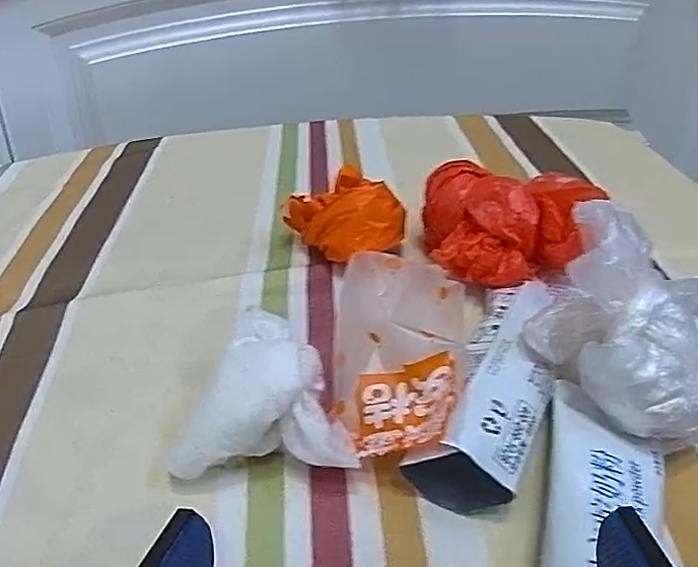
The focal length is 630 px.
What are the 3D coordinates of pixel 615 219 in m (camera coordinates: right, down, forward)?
(0.082, -0.021, 0.182)

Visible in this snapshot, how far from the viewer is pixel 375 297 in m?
0.196

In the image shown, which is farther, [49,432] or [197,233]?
[197,233]

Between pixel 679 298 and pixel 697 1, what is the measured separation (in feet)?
2.073

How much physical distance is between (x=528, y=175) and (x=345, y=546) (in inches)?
10.61

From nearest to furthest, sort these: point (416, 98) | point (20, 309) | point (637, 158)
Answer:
point (20, 309)
point (637, 158)
point (416, 98)

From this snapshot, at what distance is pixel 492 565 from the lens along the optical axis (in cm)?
16.0

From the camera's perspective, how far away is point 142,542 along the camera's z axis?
17.5cm

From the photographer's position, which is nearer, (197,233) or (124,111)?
(197,233)

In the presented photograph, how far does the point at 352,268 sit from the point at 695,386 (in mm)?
118

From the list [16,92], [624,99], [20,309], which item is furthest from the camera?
[624,99]

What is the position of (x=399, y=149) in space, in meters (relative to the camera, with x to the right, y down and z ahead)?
(0.032, -0.090, 0.412)

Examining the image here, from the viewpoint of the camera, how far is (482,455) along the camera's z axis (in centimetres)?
16.7

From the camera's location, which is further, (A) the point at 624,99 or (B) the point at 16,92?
(A) the point at 624,99

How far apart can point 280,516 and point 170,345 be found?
10.1cm

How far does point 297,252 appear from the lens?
1.013 feet

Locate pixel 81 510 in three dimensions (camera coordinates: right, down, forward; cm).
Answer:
(-9.1, 7.2, 18.6)

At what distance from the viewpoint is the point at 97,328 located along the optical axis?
0.268 meters

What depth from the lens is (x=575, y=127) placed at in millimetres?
448

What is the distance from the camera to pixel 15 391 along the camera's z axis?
237mm

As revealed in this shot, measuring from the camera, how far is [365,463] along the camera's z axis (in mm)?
197

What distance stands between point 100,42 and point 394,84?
0.288 metres

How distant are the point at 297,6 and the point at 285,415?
46.9 centimetres
